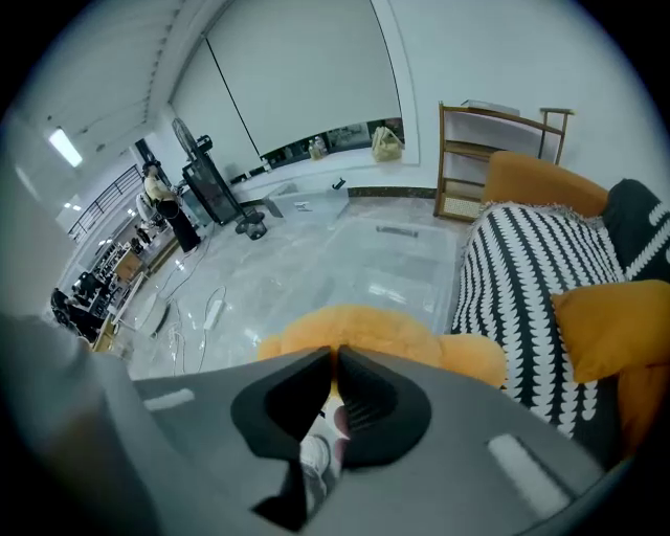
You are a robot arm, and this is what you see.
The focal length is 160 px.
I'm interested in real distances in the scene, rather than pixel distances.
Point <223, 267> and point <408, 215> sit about five feet from each other.
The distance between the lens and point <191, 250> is six feet.
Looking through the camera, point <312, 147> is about four feet away.
